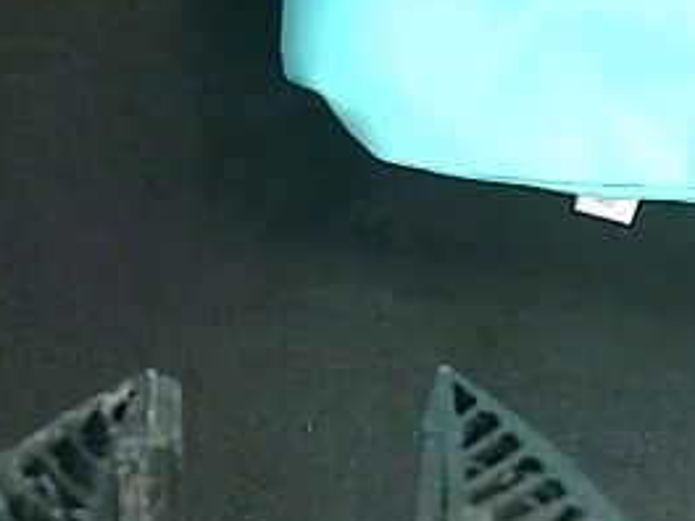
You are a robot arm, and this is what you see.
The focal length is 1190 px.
1. Depth estimate for point (x=46, y=398), please.
About 27.7 cm.
2. Estimate the camera's range to point (x=680, y=377).
About 30.3 cm.
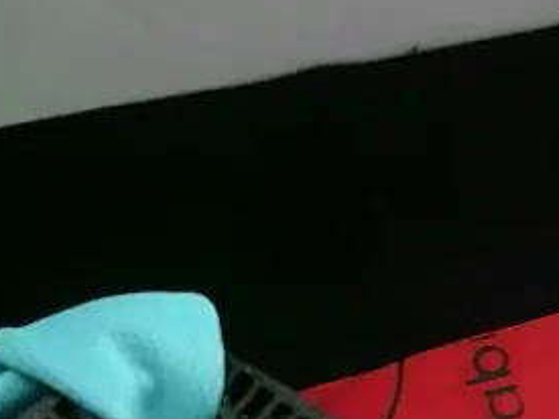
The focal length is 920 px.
3. Depth estimate for point (x=25, y=88), please.
About 41.4 cm.
4. Estimate the camera's range to point (x=545, y=7).
About 44.4 cm.
